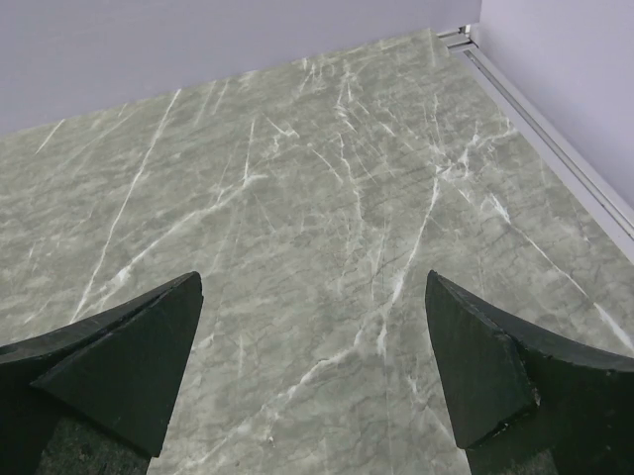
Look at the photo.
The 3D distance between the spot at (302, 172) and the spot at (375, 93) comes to 0.136m.
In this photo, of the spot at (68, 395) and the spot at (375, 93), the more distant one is the spot at (375, 93).
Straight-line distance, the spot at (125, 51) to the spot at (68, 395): 0.480m.
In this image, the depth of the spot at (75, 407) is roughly 0.076m.
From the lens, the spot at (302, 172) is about 0.362m away.
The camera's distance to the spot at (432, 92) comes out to 0.409m.
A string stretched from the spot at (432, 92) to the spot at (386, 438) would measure 0.336m.
